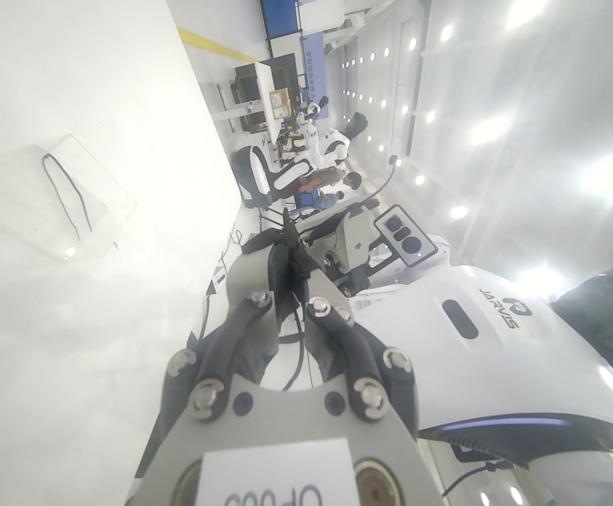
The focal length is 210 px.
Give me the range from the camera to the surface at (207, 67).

213 centimeters

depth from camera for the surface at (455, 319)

35 centimeters

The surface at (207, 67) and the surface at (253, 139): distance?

103 centimeters

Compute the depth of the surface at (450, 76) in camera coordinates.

402 centimeters

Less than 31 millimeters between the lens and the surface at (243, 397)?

nope

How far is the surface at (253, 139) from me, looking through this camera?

310 centimeters

